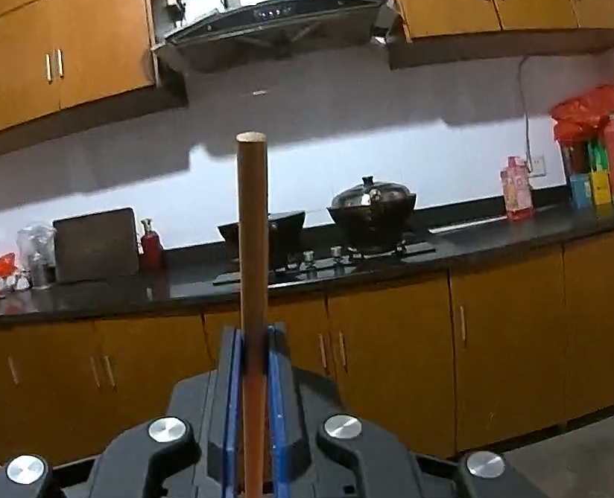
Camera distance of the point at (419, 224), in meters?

1.867 m

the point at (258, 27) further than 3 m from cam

no

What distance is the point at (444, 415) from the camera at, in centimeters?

139.9 cm

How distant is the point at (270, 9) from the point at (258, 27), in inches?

3.1 in

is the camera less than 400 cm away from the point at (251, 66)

yes

